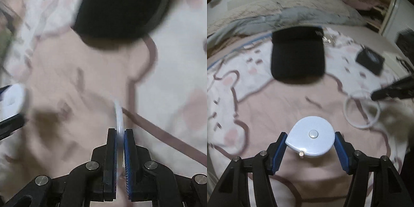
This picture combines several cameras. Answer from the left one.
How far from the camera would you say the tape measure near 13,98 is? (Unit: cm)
approx. 19.5 cm
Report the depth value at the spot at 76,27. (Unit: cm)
approx. 22.7 cm
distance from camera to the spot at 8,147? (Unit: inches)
approx. 11.8 in
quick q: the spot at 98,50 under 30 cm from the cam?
yes
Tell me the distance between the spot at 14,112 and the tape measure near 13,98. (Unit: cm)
approx. 2.1 cm
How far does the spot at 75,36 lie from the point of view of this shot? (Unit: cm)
approx. 26.2 cm
